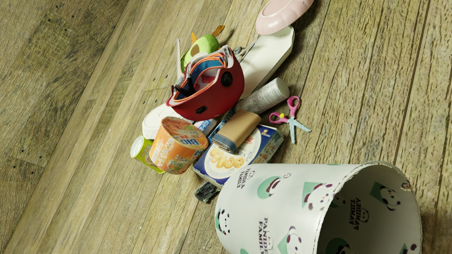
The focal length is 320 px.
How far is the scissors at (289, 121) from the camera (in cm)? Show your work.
Edge pixels: (287, 104), (311, 130)
Actual size parallel to the image plane ≈ 8.5 cm
Size in the image = sqrt((311 - 287)^2 + (130 - 104)^2) = 35 px
Depth = focal length * actual size / size in the image = 320 * 8.5 / 35 = 77.7 cm
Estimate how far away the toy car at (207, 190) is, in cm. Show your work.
Edge pixels: (197, 199), (214, 185)
Actual size parallel to the image plane ≈ 5.9 cm
Size in the image = sqrt((214 - 197)^2 + (199 - 185)^2) = 22 px
Depth = focal length * actual size / size in the image = 320 * 5.9 / 22 = 85.8 cm
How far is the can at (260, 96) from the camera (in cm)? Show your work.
Edge pixels: (236, 110), (283, 80)
Actual size parallel to the image plane ≈ 14.6 cm
Size in the image = sqrt((283 - 236)^2 + (110 - 80)^2) = 56 px
Depth = focal length * actual size / size in the image = 320 * 14.6 / 56 = 83.4 cm
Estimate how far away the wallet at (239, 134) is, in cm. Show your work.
Edge pixels: (251, 112), (221, 148)
Actual size parallel to the image plane ≈ 11.7 cm
Size in the image = sqrt((251 - 221)^2 + (148 - 112)^2) = 47 px
Depth = focal length * actual size / size in the image = 320 * 11.7 / 47 = 79.7 cm
